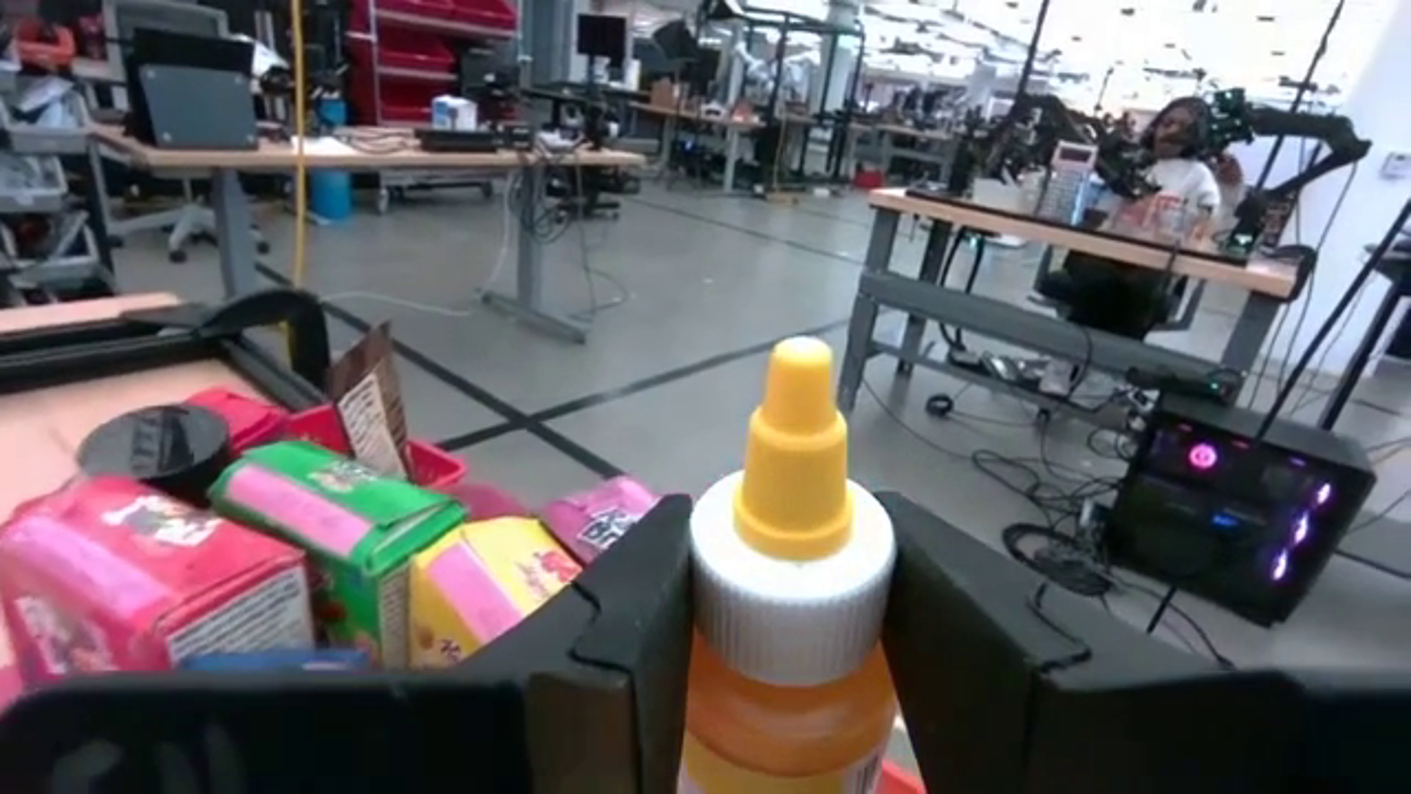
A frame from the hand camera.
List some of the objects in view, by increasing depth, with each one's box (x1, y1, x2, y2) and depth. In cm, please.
1. black monitor: [653, 20, 701, 64]; 405.6 cm
2. black monitor: [683, 46, 723, 95]; 417.9 cm

